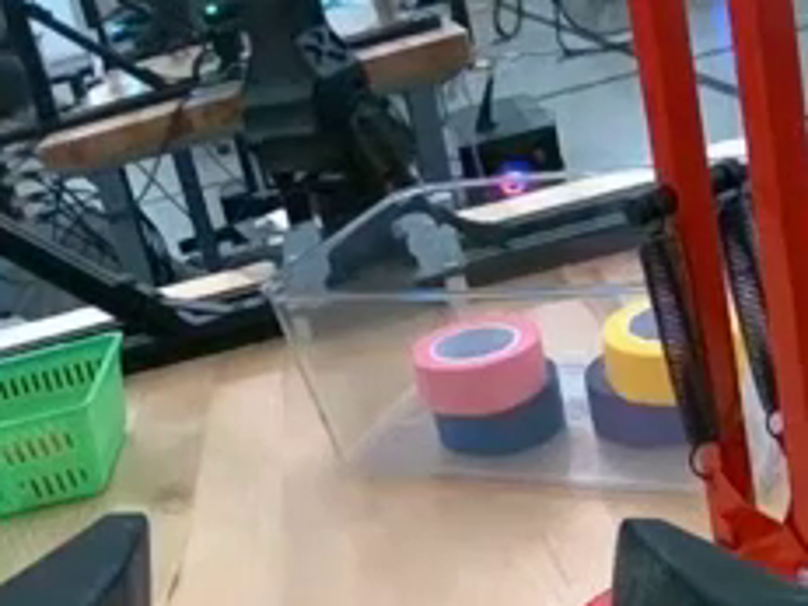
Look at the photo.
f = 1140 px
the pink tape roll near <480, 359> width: 5 centimetres.
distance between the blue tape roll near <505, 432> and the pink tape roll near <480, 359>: 4 centimetres.
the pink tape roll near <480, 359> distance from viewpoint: 48 centimetres.
